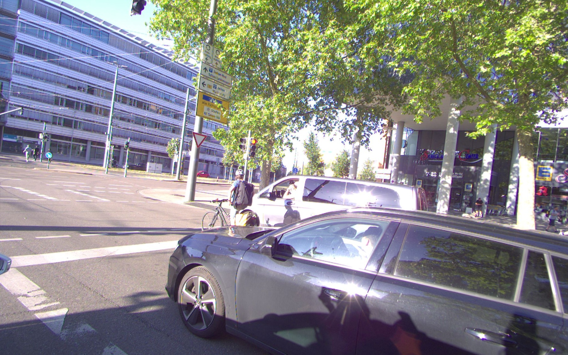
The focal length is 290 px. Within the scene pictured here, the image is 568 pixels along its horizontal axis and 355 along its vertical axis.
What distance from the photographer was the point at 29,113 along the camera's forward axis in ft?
156

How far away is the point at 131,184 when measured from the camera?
21.1 metres

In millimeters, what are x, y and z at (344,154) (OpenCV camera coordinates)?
(9234, -4707, 45813)

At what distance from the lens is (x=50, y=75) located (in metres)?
48.9

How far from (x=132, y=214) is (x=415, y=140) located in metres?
38.4

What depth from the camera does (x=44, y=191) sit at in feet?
38.7

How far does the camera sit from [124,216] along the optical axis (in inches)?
340

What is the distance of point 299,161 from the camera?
53228 mm

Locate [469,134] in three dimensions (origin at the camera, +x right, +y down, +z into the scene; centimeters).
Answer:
(725, -194, 1147)

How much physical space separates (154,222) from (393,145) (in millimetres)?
36979

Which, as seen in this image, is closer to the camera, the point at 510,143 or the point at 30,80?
the point at 510,143

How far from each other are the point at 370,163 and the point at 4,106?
62214 mm

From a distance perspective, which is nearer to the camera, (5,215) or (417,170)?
(5,215)

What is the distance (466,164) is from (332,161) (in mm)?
19826

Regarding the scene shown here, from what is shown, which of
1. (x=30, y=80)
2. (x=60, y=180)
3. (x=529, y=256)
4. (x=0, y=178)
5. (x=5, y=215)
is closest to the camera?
(x=529, y=256)

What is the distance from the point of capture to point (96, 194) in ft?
43.5

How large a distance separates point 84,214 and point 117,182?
14967 millimetres

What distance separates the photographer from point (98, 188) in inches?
632

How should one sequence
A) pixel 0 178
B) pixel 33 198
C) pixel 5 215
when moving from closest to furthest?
pixel 5 215
pixel 33 198
pixel 0 178

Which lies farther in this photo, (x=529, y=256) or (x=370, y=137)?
(x=370, y=137)

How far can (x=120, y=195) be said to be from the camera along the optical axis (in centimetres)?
1414

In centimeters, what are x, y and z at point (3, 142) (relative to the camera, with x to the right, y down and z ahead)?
(-4553, -676, 4717)

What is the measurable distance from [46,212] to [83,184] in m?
10.2
